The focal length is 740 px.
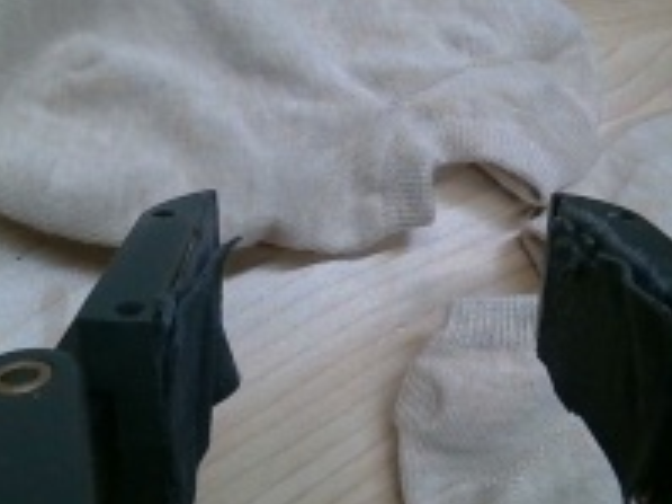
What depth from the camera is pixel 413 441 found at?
0.166 meters

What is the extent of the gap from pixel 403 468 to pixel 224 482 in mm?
40

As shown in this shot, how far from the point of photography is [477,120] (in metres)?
0.196

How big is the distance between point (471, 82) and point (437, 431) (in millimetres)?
97

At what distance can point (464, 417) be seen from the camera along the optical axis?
0.165 meters

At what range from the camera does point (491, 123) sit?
7.74 inches

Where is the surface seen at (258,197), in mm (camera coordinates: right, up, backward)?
(-20, 14, -183)

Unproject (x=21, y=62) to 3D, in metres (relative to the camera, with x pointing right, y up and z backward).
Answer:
(-0.078, 0.047, -0.179)

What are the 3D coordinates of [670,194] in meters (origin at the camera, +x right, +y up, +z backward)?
(0.095, 0.016, -0.211)

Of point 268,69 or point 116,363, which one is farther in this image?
point 268,69

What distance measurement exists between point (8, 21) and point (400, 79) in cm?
10.3

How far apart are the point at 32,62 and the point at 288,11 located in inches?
2.77

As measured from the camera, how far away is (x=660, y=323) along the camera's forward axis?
0.077 metres

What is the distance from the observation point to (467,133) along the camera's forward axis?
0.194 m

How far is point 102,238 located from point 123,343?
10.0 cm

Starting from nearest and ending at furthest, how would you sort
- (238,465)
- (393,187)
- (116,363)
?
(116,363) < (238,465) < (393,187)

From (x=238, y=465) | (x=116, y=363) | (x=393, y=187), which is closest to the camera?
(x=116, y=363)

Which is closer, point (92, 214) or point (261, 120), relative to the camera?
point (92, 214)

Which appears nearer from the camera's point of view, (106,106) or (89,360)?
(89,360)

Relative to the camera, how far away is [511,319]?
171 millimetres

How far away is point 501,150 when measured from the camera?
0.640 ft

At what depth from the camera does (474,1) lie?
22.1 centimetres

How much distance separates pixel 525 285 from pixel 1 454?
0.515ft
